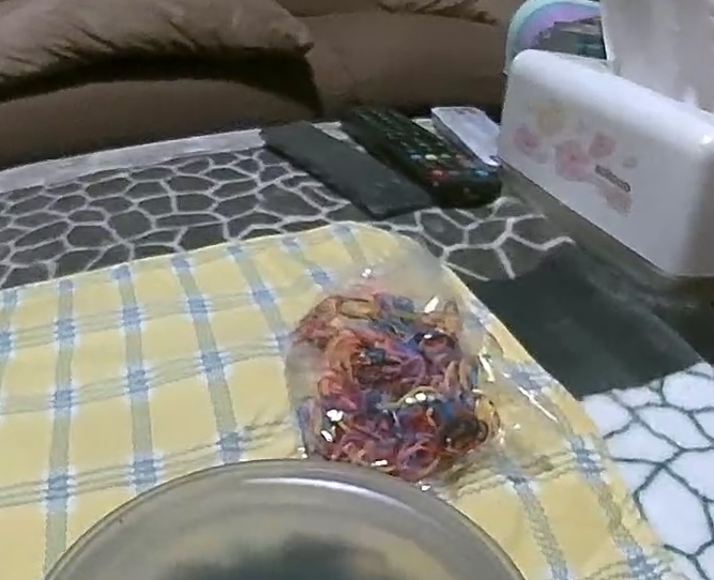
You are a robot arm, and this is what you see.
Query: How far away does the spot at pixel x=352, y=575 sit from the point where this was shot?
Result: Roughly 8.7 cm.
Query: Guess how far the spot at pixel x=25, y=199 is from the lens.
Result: Close to 41.5 cm.
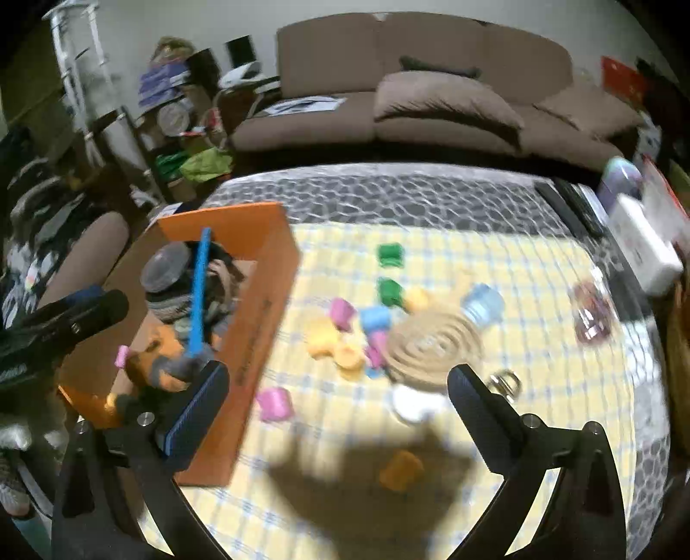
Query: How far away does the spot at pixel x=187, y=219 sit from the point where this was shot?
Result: Roughly 32.9 cm.
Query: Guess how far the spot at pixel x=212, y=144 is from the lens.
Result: Close to 106.5 cm.
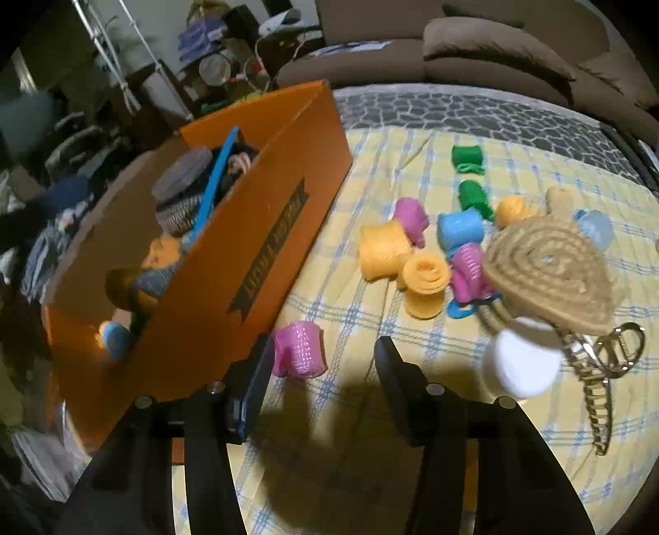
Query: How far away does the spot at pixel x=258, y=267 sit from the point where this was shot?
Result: Roughly 13.5 cm.
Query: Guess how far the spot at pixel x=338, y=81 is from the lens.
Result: Close to 74.0 cm.
